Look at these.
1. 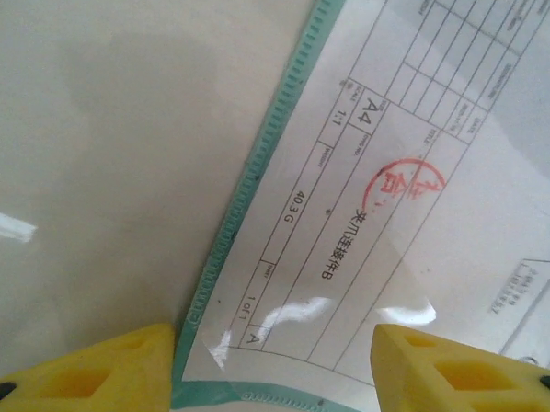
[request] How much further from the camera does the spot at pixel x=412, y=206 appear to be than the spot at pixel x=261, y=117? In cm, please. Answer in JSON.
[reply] {"answer_cm": 2.2}
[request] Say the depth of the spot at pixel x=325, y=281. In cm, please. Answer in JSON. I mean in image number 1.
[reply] {"answer_cm": 11.0}
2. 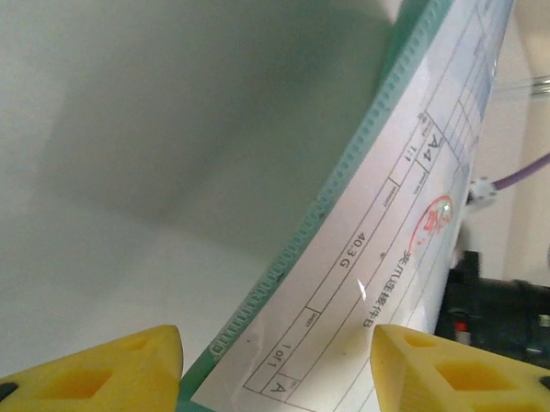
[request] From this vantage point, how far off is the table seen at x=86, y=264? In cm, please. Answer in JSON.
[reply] {"answer_cm": 15.9}
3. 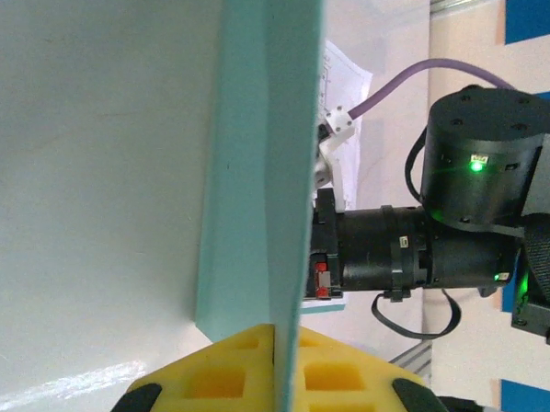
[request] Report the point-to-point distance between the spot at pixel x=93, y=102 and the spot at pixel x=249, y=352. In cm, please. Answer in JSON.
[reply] {"answer_cm": 19.2}
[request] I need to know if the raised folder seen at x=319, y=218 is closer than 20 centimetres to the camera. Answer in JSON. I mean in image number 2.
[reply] {"answer": true}
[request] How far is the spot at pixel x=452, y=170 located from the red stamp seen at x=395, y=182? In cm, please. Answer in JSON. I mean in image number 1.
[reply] {"answer_cm": 2.1}
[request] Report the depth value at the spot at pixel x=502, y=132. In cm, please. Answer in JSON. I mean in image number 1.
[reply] {"answer_cm": 11.5}
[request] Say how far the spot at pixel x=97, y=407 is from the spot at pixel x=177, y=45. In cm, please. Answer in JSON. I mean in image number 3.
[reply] {"answer_cm": 24.1}
